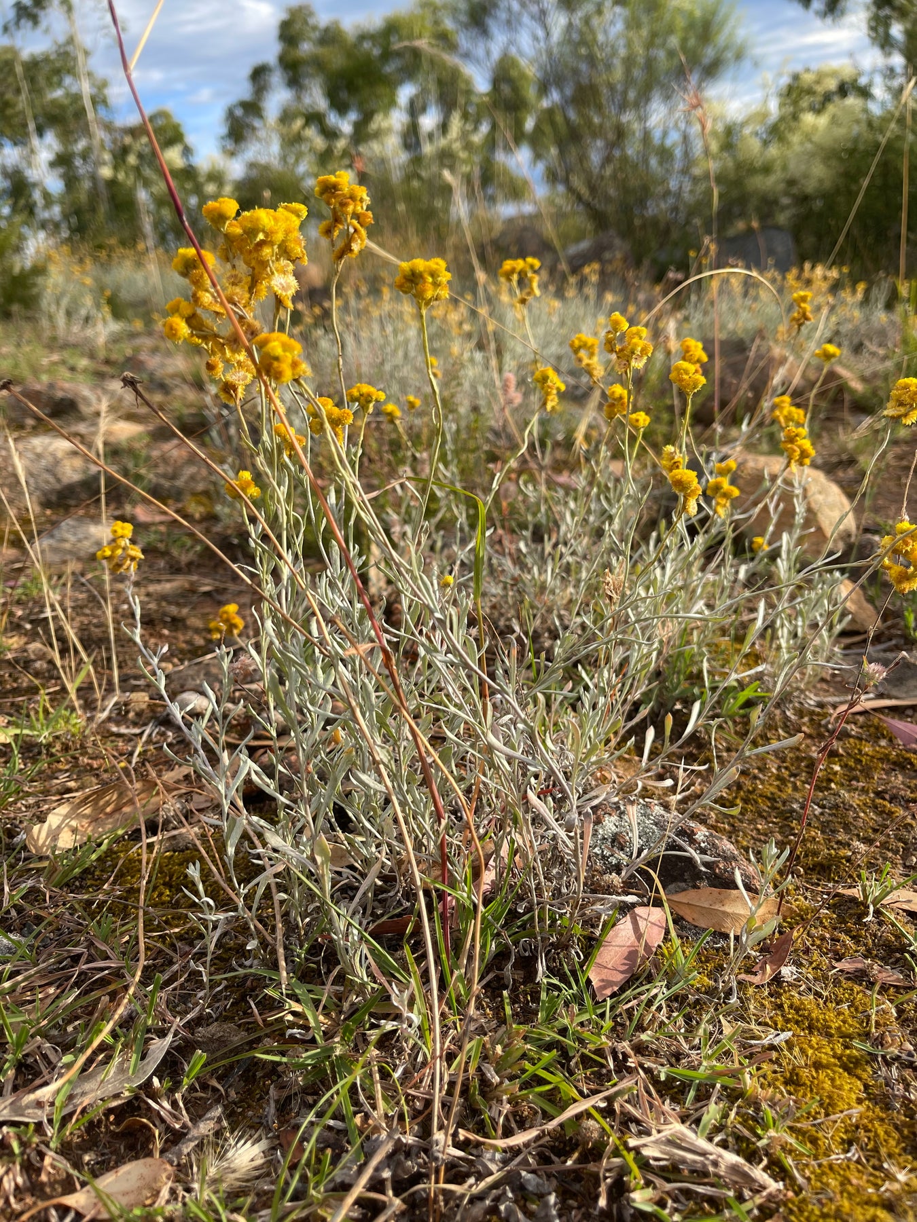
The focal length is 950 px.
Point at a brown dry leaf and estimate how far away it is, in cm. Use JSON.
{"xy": [702, 1159], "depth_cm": 34.5}
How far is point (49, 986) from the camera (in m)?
0.44
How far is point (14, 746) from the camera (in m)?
0.57
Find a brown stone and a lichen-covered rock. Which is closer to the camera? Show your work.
Brown stone: at (782, 519), depth ≈ 84.9 cm
Lichen-covered rock: at (668, 846), depth ≈ 49.0 cm
Comparison: 49.0 < 84.9
Closer: lichen-covered rock
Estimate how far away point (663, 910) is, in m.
0.45
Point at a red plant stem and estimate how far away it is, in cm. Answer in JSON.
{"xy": [813, 783], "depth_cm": 42.9}
